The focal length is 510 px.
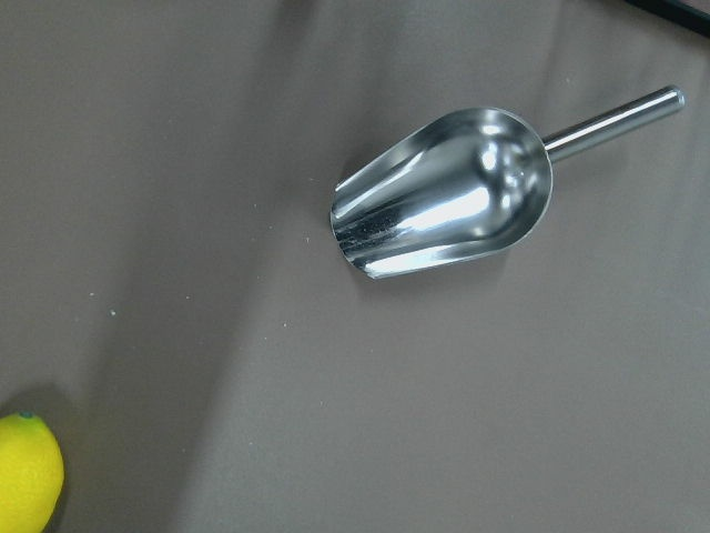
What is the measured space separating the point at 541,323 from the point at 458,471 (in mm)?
123

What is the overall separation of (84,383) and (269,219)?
0.169m

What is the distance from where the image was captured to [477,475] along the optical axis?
0.373m

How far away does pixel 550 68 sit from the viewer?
14.78 inches

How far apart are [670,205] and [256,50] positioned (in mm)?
323

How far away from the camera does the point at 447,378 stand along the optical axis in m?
0.371

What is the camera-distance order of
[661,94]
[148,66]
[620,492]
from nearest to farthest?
[661,94], [148,66], [620,492]

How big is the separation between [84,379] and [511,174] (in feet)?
1.056

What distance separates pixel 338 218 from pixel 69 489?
0.263 meters

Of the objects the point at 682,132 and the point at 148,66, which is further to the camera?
the point at 682,132

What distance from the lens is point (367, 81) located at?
0.366 metres

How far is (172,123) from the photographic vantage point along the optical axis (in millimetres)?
356

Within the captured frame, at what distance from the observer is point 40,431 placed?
0.322 m

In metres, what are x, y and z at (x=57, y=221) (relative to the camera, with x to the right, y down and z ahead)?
(-0.205, -0.030, 0.350)

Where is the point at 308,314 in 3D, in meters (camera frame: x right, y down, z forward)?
(-0.034, 0.035, 0.364)

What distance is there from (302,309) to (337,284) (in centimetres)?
3.0

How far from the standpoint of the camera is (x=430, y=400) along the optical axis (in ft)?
1.215

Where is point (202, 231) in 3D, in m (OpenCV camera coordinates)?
(-0.107, -0.023, 0.358)

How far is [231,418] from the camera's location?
36.0cm

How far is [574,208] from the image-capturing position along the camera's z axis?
0.377 metres

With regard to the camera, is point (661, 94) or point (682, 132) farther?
point (682, 132)

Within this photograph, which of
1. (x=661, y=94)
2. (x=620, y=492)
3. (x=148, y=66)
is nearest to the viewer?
(x=661, y=94)

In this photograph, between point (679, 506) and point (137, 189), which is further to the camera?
point (679, 506)
